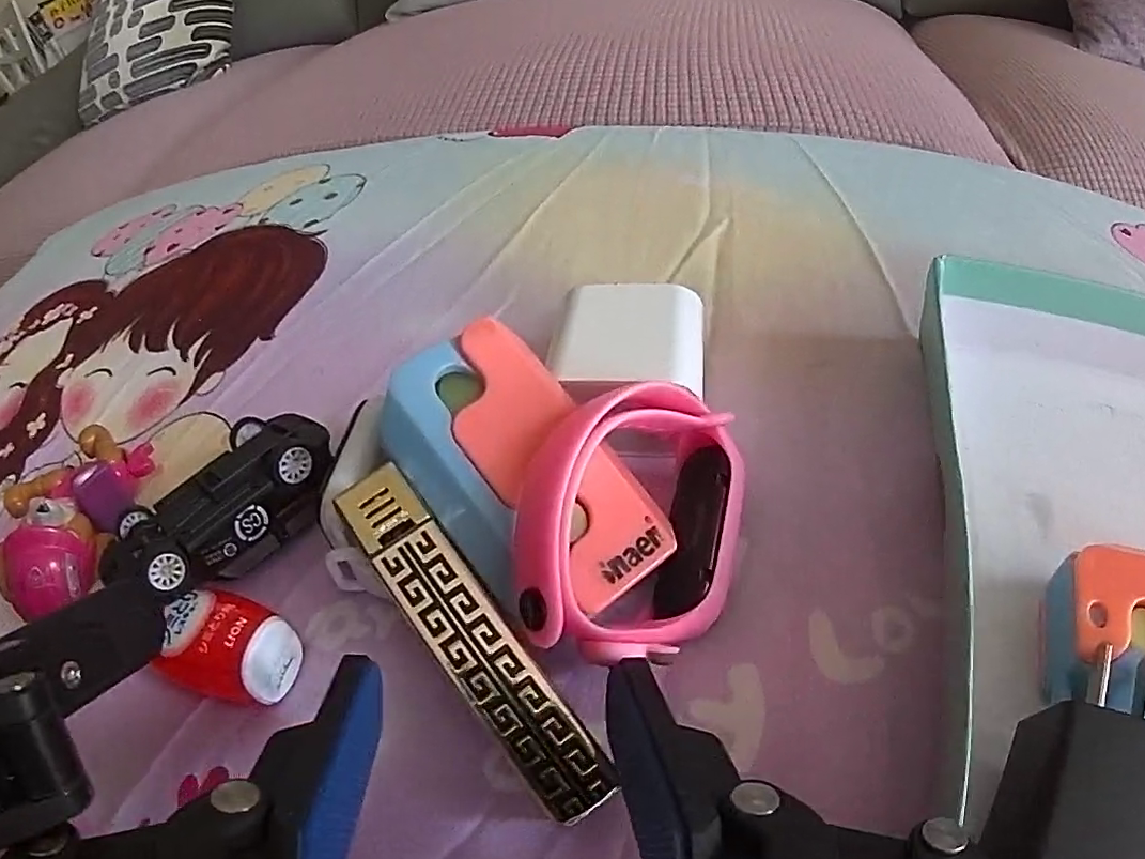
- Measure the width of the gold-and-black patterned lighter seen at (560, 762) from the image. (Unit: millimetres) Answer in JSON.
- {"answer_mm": 14}
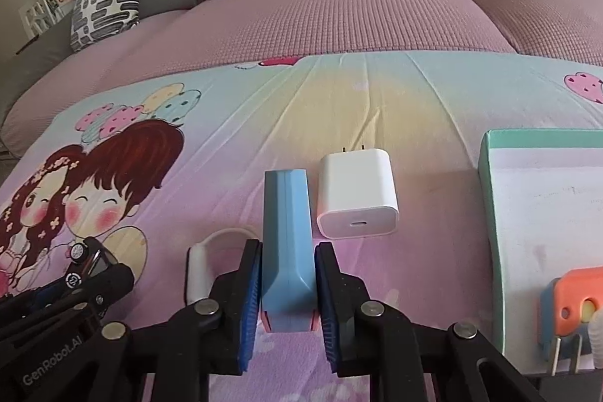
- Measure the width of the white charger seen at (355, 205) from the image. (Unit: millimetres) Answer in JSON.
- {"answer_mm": 40}
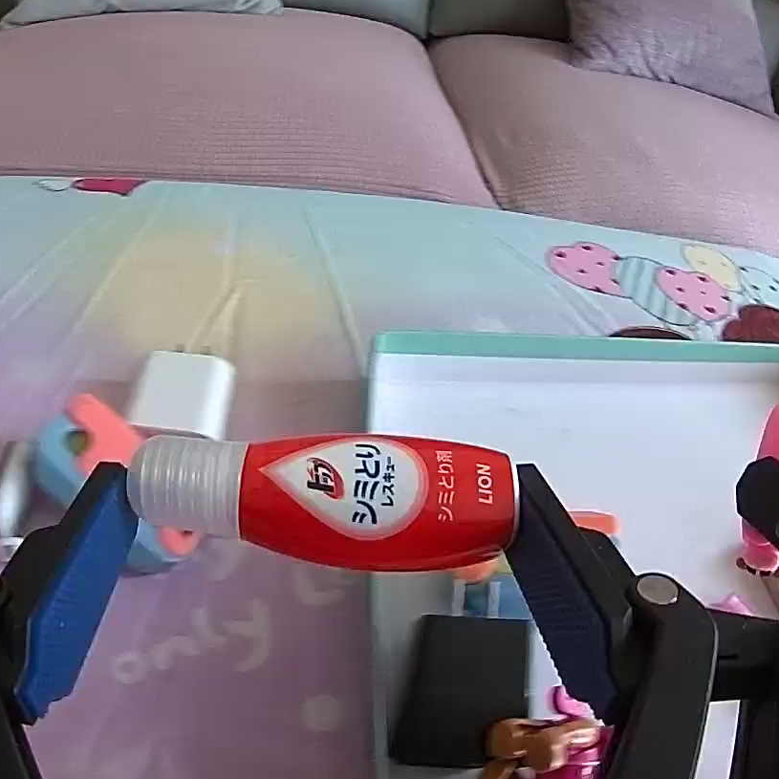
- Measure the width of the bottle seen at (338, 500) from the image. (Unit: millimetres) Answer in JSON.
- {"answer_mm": 24}
